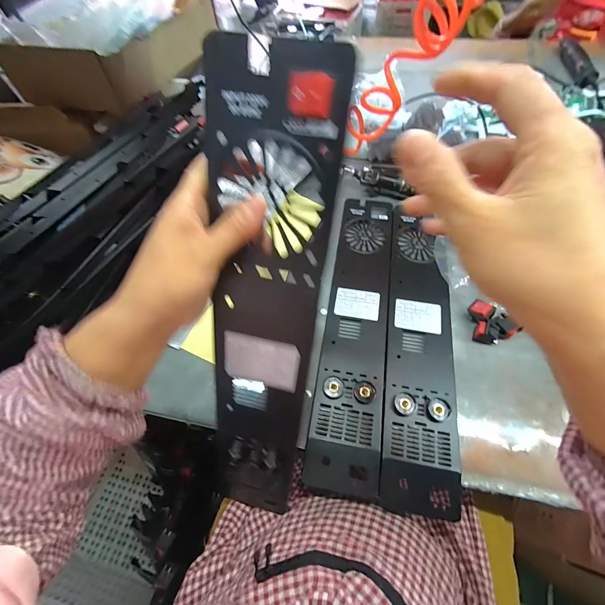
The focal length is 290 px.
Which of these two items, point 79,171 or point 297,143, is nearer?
point 297,143

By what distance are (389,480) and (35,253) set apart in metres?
0.577

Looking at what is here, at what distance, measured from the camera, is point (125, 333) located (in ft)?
0.656

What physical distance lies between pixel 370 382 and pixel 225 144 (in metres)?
0.346

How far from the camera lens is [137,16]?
0.613m

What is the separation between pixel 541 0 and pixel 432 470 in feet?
5.418

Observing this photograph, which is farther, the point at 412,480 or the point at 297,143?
the point at 412,480

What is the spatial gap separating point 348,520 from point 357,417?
120 mm

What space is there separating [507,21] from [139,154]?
164.9 centimetres

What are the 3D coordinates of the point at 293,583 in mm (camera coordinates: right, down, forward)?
(-8, 287, 294)

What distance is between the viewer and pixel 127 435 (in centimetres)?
22.8

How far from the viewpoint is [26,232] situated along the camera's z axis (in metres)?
0.410

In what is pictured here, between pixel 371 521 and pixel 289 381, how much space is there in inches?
9.12

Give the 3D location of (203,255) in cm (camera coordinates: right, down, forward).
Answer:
(-6.6, -3.1, 19.1)

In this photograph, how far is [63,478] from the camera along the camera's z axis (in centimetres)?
22.1

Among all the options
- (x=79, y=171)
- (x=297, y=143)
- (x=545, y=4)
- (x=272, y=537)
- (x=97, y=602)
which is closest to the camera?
(x=297, y=143)

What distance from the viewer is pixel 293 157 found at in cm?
19.2

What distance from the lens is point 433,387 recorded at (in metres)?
0.408

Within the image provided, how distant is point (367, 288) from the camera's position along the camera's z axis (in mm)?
490

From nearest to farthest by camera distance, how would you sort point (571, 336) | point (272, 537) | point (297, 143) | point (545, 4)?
point (571, 336)
point (297, 143)
point (272, 537)
point (545, 4)

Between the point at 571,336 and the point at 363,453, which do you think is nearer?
the point at 571,336

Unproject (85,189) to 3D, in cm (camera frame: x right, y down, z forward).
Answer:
(-33.0, -17.3, 43.9)

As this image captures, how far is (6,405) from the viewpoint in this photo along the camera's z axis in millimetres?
195
